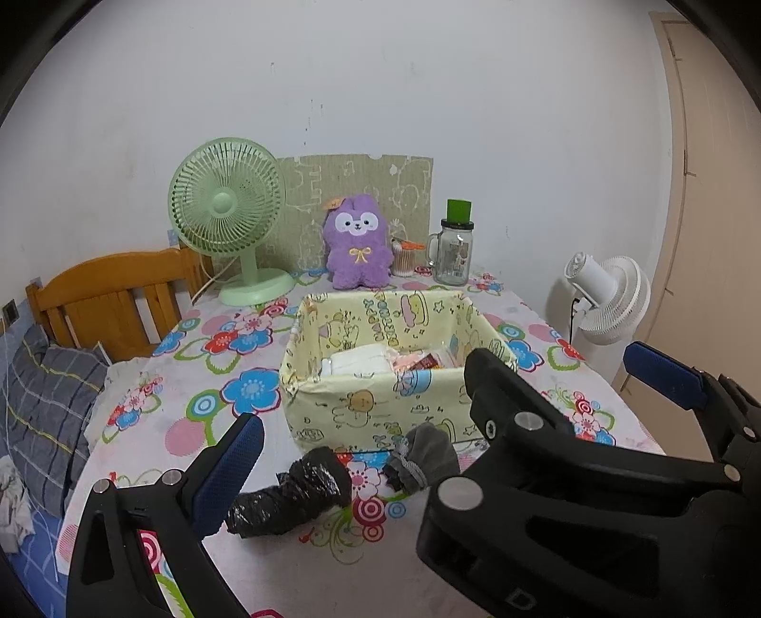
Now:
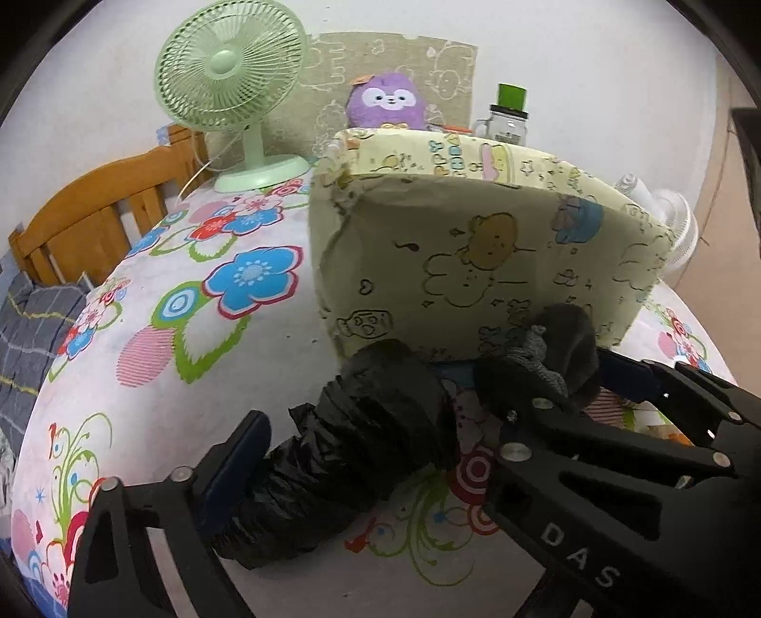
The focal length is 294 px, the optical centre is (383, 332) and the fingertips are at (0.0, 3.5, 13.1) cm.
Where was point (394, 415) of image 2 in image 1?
[322, 482]
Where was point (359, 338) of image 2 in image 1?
[308, 440]
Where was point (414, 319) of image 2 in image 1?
[334, 433]
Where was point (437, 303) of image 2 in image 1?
[343, 426]
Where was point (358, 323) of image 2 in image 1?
[307, 434]
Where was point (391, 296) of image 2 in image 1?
[319, 424]
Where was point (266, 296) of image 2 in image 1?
[262, 407]
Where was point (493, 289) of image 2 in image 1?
[372, 419]
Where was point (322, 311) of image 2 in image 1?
[289, 427]
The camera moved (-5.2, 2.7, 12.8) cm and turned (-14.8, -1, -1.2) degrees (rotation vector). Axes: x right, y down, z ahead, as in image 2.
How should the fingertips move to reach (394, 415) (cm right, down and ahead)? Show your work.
Match in image 1: (322, 482)
Lens distortion: too large to triangulate
Estimated depth: about 9.5 cm
Right of the camera = (x - centre x) * depth / focal length = (394 - 383) * 9.5 / 294 = 0.4 cm
Down from the camera = (y - centre y) * depth / focal length = (415 - 332) * 9.5 / 294 = 2.7 cm
From the fingertips = (right, down, depth) - fingertips = (0.4, 2.7, 9.5) - (0.0, 3.5, 13.1) = (0.4, -0.8, -3.6) cm
Between the fingers? maybe
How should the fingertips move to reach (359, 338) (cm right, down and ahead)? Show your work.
Match in image 1: (308, 440)
Lens distortion: too large to triangulate
Estimated depth: about 12.8 cm
Right of the camera = (x - centre x) * depth / focal length = (359 - 383) * 12.8 / 294 = -1.0 cm
Down from the camera = (y - centre y) * depth / focal length = (338 - 332) * 12.8 / 294 = 0.3 cm
From the fingertips = (right, down, depth) - fingertips = (-1.0, 0.3, 12.8) - (0.0, 3.5, 13.1) = (-1.0, -3.2, -0.3) cm
Between the fingers? no
